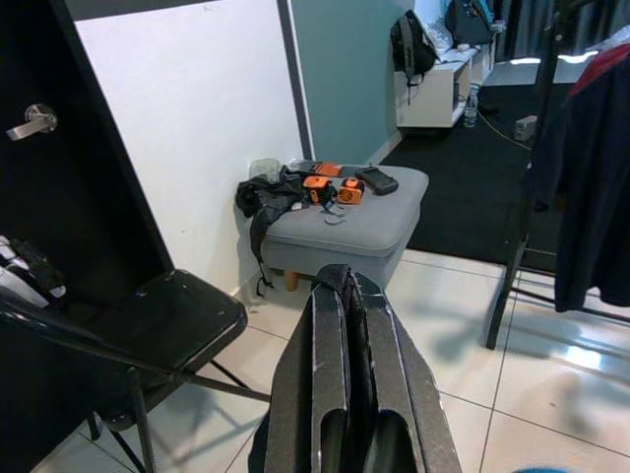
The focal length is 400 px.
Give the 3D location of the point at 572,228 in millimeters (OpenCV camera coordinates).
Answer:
(585, -14, 909)

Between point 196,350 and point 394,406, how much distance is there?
857 mm

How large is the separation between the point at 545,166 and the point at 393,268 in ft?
1.790

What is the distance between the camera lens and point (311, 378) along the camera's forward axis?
7.2 cm

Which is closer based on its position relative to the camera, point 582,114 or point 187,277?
point 582,114

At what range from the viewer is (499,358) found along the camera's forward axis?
1.121 m

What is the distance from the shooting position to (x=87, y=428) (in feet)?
3.631

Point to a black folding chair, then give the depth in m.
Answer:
(149,319), 0.931 m

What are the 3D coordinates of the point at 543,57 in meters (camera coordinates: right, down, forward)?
(0.480, -0.373, 0.840)

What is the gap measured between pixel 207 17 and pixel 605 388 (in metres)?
1.484

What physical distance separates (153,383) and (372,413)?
2.766 feet

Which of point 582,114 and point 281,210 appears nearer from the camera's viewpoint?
point 582,114

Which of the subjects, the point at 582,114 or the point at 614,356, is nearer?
the point at 582,114

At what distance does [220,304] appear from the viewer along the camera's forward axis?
0.946 metres

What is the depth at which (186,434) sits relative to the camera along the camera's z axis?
105.4 centimetres

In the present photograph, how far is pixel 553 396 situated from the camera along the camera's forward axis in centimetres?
101.7

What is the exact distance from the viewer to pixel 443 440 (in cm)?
6.4

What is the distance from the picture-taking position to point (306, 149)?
5.363 ft
